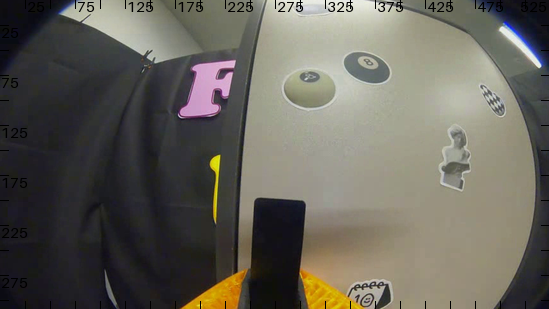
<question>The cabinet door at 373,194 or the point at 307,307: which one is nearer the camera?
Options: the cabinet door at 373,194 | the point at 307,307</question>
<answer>the point at 307,307</answer>
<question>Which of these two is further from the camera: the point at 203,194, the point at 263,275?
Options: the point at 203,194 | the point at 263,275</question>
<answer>the point at 203,194</answer>
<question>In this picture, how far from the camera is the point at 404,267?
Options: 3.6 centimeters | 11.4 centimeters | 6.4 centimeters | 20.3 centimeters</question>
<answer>11.4 centimeters</answer>
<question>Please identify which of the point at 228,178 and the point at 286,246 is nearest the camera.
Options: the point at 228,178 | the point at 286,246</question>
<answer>the point at 286,246</answer>
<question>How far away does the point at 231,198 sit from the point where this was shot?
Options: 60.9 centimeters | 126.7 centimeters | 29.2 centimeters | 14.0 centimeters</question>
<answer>14.0 centimeters</answer>
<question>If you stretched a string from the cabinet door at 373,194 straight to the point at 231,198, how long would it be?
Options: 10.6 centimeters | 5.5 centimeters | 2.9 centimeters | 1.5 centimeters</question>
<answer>10.6 centimeters</answer>
